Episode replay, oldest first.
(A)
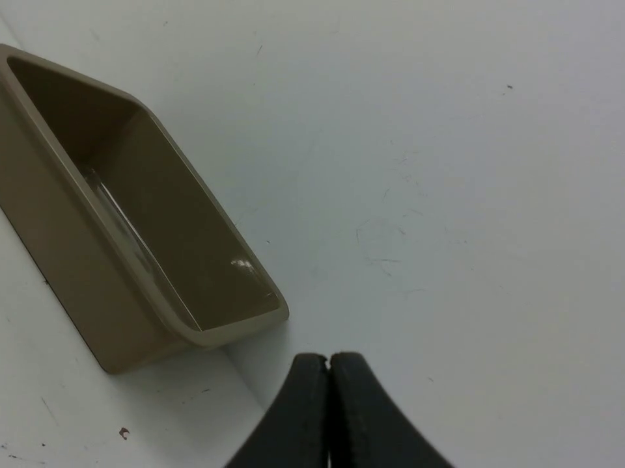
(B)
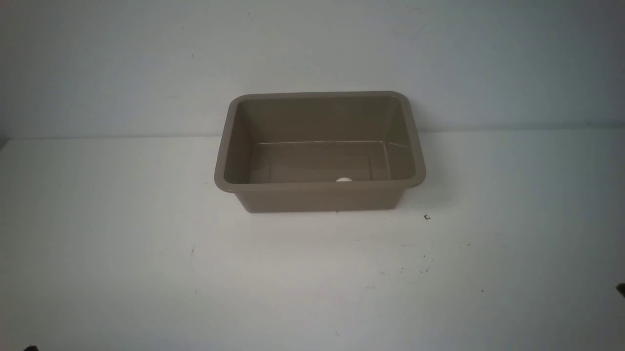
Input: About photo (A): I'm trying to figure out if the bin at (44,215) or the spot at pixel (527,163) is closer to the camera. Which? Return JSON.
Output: {"value": "bin at (44,215)"}
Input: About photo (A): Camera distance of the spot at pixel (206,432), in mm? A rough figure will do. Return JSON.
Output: {"value_mm": 533}
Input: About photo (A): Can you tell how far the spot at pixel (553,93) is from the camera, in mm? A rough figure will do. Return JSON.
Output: {"value_mm": 564}
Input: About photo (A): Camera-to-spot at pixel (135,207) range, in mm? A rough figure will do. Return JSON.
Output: {"value_mm": 655}
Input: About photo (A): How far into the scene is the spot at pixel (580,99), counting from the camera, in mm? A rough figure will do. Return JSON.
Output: {"value_mm": 556}
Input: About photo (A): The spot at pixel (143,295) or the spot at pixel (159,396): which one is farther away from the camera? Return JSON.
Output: {"value": "spot at pixel (159,396)"}
